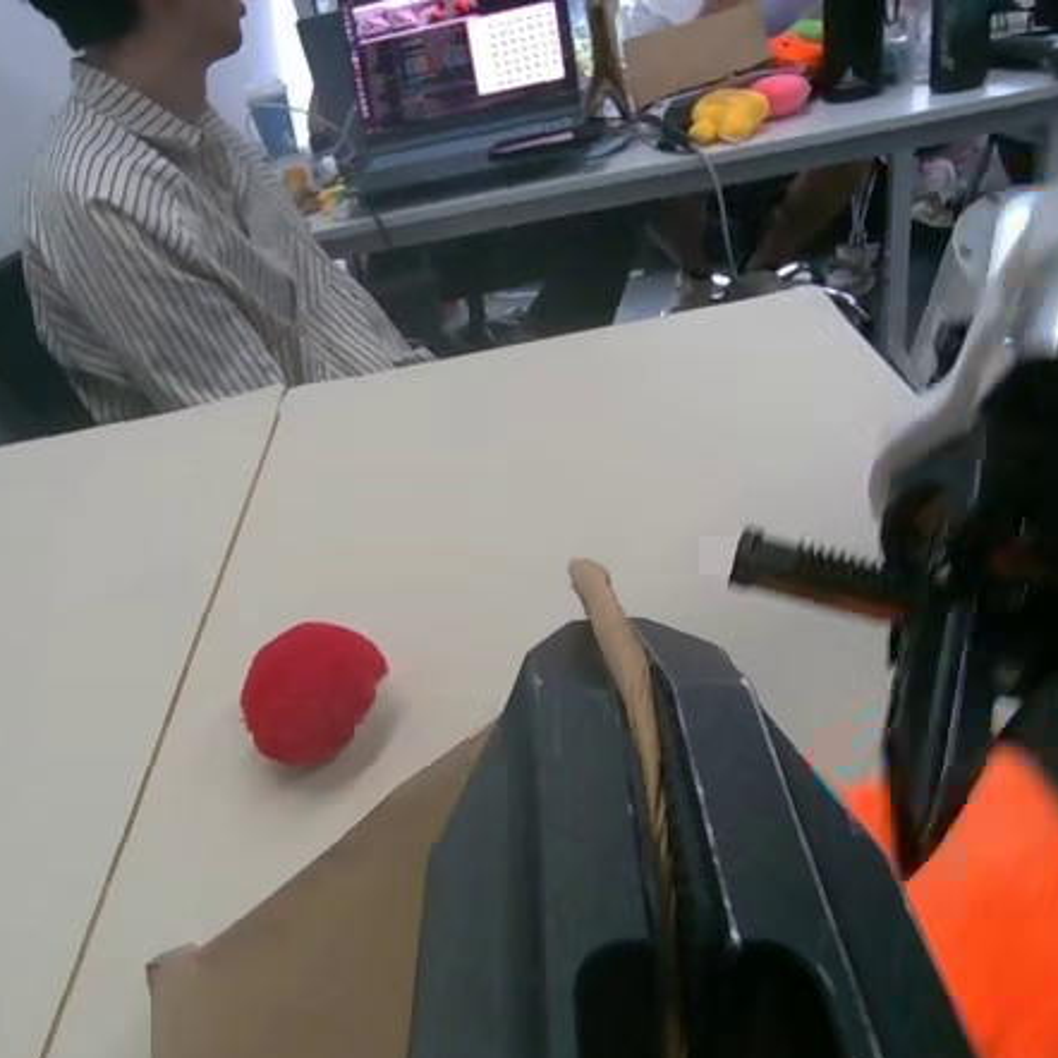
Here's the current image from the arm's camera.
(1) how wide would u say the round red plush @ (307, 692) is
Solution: About 5.2 cm across.
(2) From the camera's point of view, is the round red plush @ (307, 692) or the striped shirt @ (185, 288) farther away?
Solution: the striped shirt
